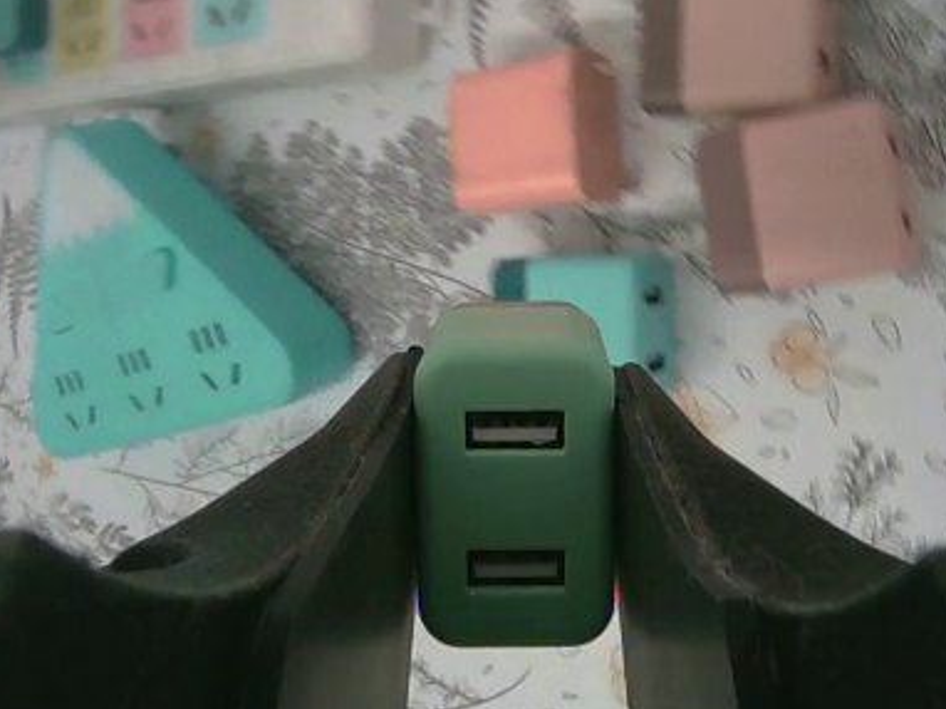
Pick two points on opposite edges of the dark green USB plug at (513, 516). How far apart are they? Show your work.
Actual size ≈ 4.5 cm
Endpoints: (513, 303), (513, 645)
Apparent size = 645 − 303 = 342 px
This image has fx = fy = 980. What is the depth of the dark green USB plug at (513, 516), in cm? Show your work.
Distance from the camera = focal length × actual size / apparent size = 980 × 4.5 / 342 = 12.9 cm
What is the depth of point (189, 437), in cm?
38.5
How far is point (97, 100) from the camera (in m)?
0.370
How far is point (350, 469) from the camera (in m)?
0.097
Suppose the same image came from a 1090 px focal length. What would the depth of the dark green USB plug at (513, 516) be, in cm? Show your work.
Distance from the camera = focal length × actual size / apparent size = 1090 × 4.5 / 342 = 14.3 cm
